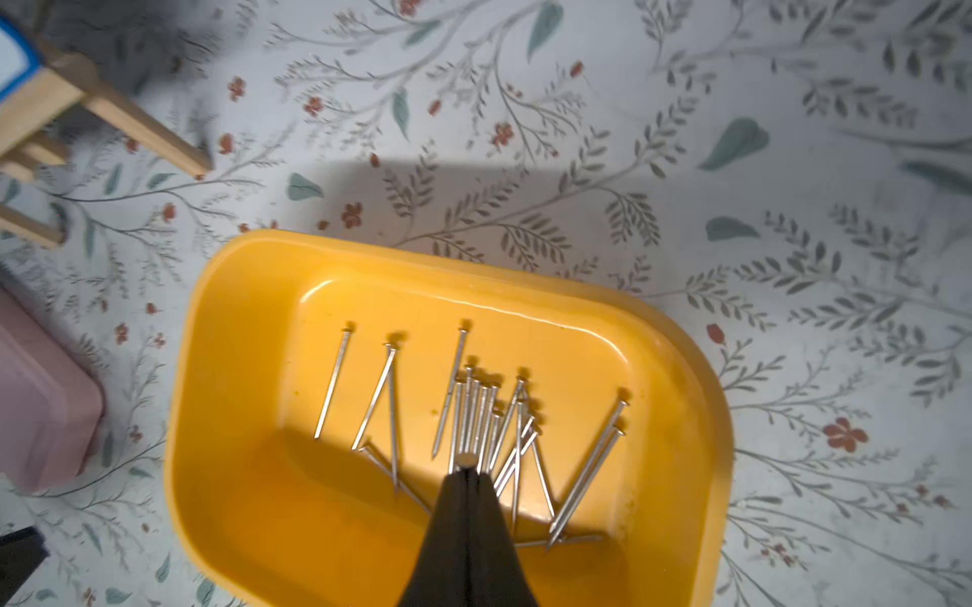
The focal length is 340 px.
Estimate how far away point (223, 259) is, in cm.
17.4
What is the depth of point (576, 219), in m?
0.191
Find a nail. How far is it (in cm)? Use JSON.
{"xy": [346, 332], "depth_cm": 22.0}
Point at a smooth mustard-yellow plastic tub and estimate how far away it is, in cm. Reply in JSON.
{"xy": [295, 525], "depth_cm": 20.0}
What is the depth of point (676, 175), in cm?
17.8
